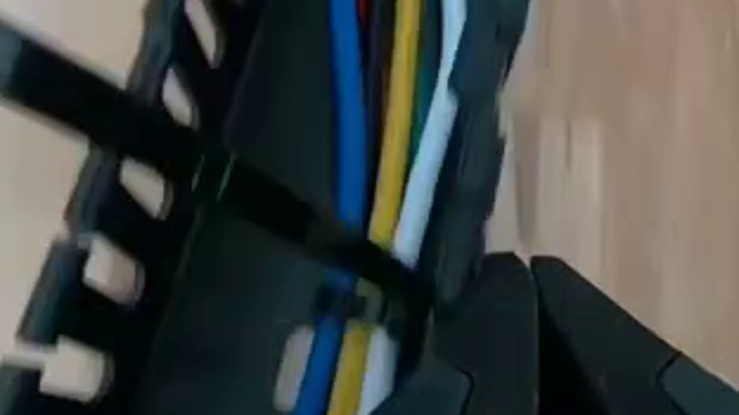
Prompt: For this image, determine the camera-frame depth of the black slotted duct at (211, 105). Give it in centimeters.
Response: 14.0 cm.

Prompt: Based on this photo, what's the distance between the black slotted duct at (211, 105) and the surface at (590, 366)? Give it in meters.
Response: That's roughly 0.091 m.

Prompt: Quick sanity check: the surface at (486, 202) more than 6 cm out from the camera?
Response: yes

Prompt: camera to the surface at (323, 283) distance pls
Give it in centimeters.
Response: It's roughly 13.7 cm from the lens.

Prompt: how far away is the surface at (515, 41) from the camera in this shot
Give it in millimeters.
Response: I'd say 153 mm.

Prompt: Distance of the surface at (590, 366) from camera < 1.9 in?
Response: no

